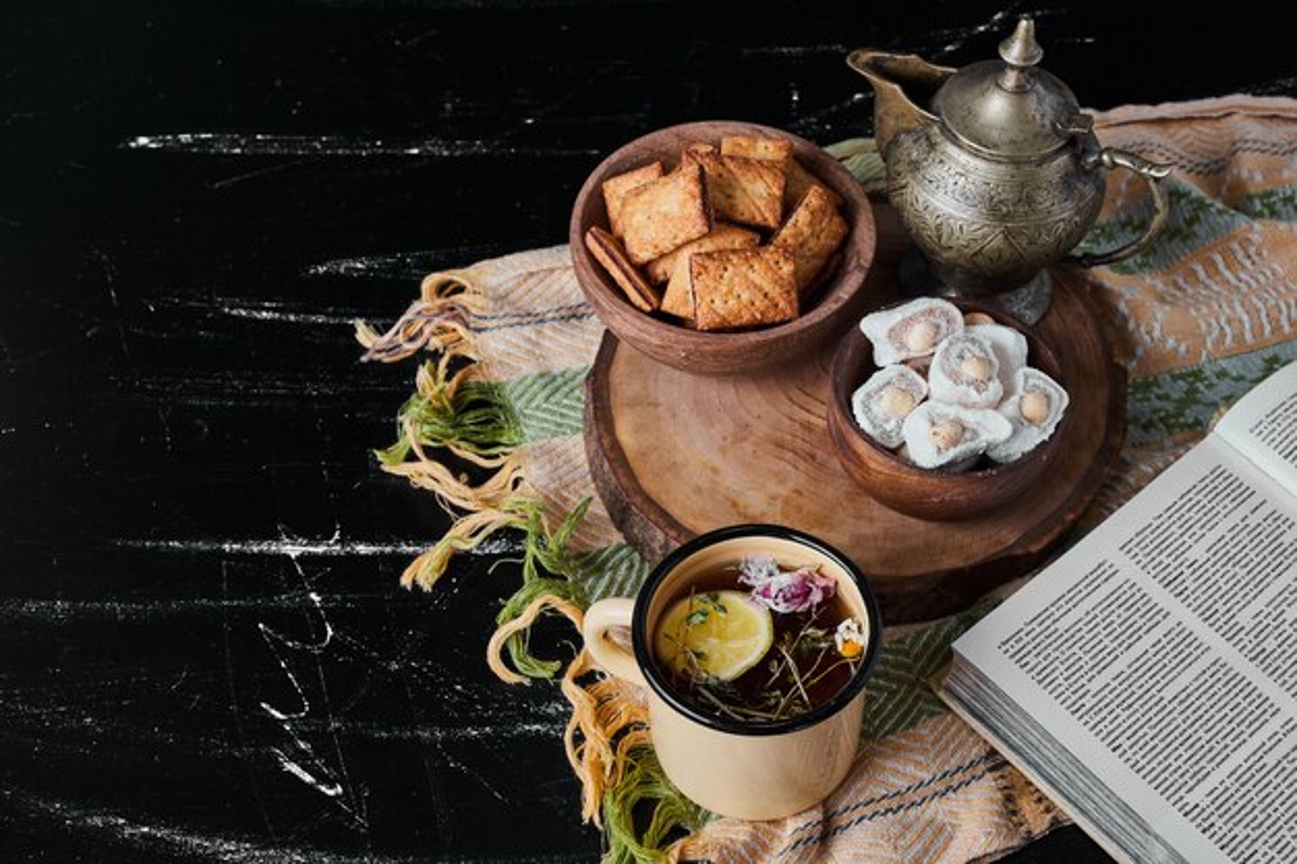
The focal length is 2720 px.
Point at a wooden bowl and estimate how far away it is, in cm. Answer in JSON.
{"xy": [728, 344], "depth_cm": 122.1}
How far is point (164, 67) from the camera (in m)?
1.526
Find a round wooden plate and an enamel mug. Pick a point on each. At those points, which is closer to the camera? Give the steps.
Round wooden plate: pixel (800, 477), depth ≈ 125.5 cm
Enamel mug: pixel (722, 740), depth ≈ 113.0 cm
Compare the depths: 113.0 < 125.5
Closer to the camera: enamel mug
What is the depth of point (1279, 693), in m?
1.205
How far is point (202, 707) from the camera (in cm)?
124.5
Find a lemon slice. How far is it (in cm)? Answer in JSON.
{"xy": [713, 635], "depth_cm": 115.8}
